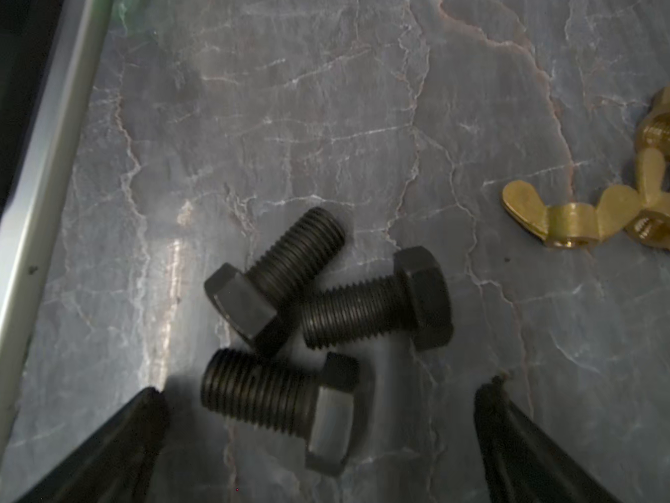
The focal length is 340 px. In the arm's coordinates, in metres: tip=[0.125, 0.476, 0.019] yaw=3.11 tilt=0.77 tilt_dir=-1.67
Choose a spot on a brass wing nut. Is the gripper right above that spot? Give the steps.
Brass wing nut: pixel (576, 224)
Spot straight below the gripper: (311, 412)
Error right in the image: about 0.081 m
Error up in the image: about 0.051 m
Image right, in the arm's axes = (cos(yaw), sin(yaw)) = (cos(3.11), sin(3.11)) = (-1.000, 0.032)
Image up, in the arm's axes = (-sin(yaw), cos(yaw)) = (-0.032, -1.000)
Move = error right * image right + error up * image up = 0.081 * (-1.000, 0.032) + 0.051 * (-0.032, -1.000) = (-0.083, -0.048) m
Target = tip + move = (0.125, 0.476) + (-0.083, -0.048) = (0.042, 0.428) m
Length of the move = sqrt((-0.083)^2 + (-0.048)^2) = 0.096 m
Lined up (within 0.02 m)? 0.096 >= 0.02, so no
